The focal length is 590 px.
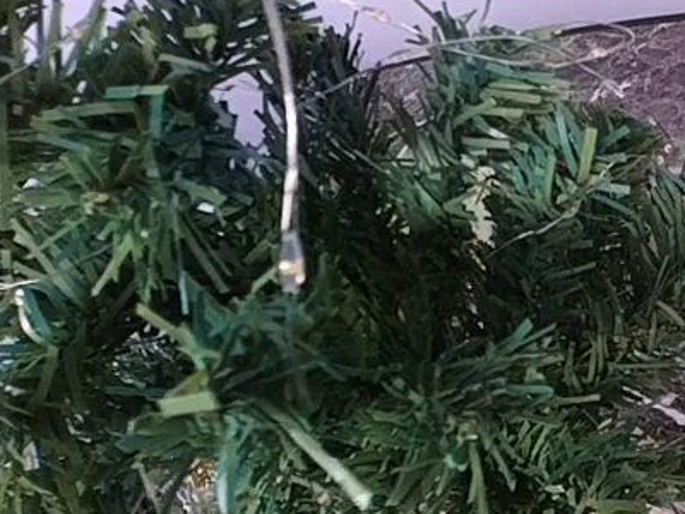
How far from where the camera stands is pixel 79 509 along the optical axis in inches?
3.68

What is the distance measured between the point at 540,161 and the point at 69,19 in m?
0.80

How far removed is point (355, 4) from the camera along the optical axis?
796 mm

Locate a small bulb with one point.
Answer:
(290, 273)

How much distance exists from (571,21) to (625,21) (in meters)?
0.09

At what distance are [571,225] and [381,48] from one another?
0.79 meters

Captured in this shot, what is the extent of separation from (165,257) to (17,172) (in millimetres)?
32

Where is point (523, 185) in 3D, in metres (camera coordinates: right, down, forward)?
(0.043, -0.017, 0.135)

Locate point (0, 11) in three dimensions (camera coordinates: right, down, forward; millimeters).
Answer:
(-64, -46, 91)

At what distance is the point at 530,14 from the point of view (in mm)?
638

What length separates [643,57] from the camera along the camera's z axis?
1.610 feet

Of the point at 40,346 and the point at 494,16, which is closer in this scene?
the point at 40,346

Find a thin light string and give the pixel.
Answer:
(291, 141)

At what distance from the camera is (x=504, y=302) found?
0.497 feet

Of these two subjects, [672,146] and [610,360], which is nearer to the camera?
[610,360]

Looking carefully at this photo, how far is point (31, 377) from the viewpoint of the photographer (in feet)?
0.33

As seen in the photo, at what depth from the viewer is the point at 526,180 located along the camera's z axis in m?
0.13

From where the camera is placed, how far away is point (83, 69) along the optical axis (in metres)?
0.10

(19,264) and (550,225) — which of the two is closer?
(19,264)
